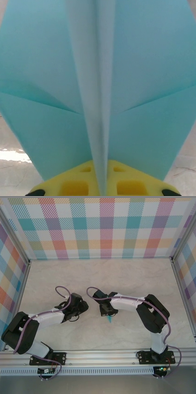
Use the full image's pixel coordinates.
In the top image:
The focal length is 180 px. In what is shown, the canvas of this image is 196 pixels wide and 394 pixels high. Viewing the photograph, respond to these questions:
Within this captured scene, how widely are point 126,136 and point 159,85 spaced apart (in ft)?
0.096

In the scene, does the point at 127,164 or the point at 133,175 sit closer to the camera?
the point at 133,175

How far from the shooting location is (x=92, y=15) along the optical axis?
80mm

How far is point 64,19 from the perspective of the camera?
3.15 inches

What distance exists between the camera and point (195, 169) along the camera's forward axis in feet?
0.317

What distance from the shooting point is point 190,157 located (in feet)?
0.312

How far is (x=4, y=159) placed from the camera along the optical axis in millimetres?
92

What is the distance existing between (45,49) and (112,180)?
0.062 metres

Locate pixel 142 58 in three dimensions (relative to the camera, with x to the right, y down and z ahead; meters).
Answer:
(0.020, -0.018, 0.083)

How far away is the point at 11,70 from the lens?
0.083 meters

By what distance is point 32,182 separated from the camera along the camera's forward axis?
9.5cm

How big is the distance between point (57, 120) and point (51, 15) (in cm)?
4.7

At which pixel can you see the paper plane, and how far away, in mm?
[153, 82], 85 mm

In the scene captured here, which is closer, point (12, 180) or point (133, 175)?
point (133, 175)

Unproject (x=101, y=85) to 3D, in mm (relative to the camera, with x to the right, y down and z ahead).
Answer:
(2, -6, 86)

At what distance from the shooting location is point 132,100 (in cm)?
8.6

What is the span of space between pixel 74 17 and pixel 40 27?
0.015m
